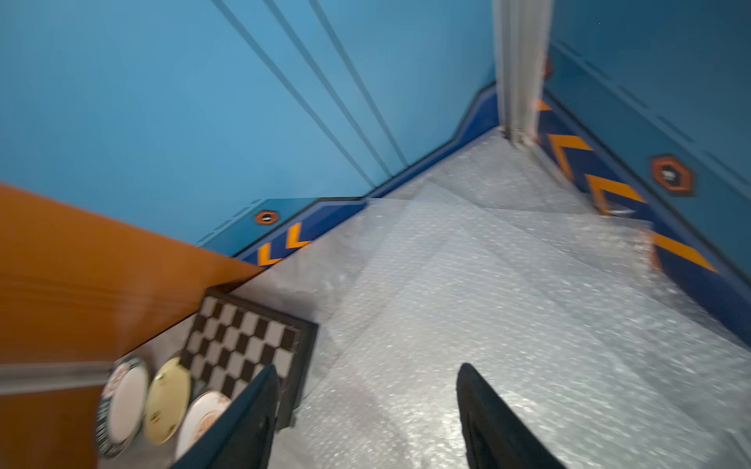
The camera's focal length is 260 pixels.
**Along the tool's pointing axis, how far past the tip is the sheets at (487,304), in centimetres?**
about 21.8cm

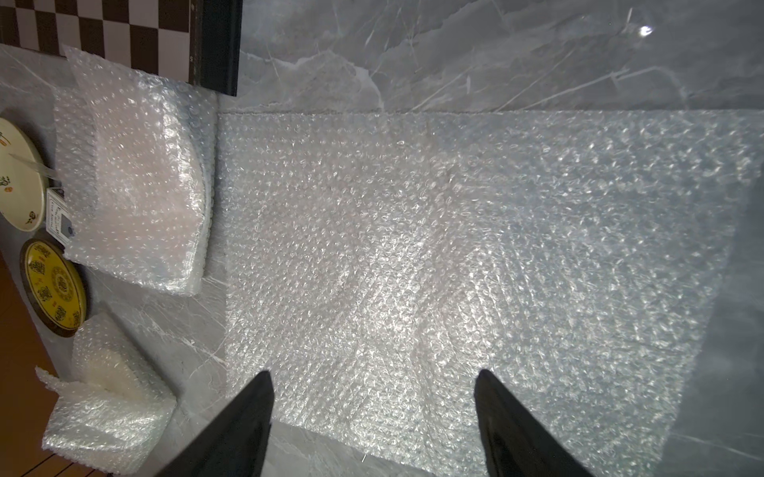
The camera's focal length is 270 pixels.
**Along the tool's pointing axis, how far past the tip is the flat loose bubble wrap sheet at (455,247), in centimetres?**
about 13.4cm

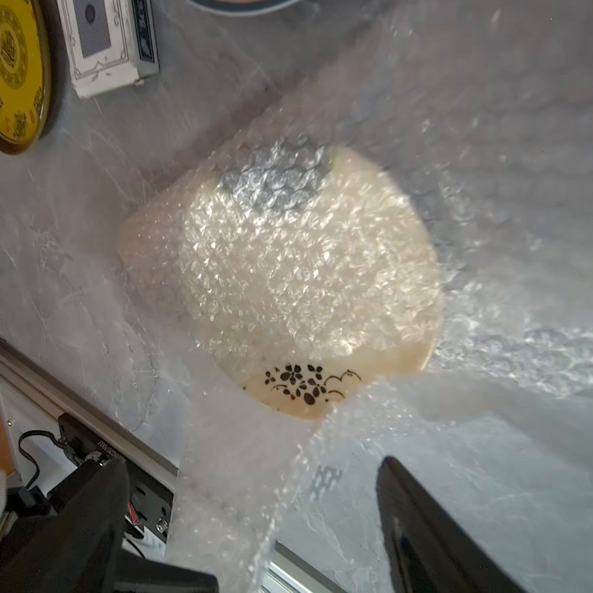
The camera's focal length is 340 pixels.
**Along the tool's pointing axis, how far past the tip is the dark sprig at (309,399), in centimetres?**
about 9.2cm

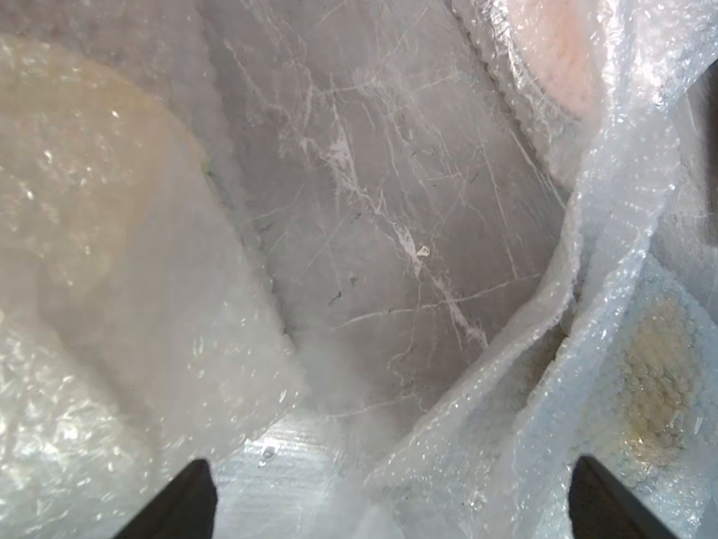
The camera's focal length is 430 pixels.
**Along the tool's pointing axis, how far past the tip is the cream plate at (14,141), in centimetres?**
about 5.6cm

